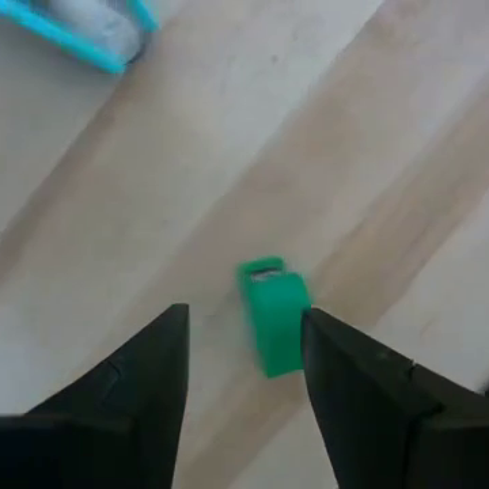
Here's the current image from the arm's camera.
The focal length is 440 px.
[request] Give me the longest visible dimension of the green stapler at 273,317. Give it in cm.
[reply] 3.8 cm
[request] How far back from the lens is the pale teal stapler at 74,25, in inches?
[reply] 4.6 in
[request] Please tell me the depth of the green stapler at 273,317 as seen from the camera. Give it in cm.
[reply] 13.4 cm
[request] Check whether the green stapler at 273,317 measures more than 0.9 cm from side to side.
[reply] yes
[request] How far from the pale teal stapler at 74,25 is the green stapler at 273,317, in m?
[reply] 0.099 m
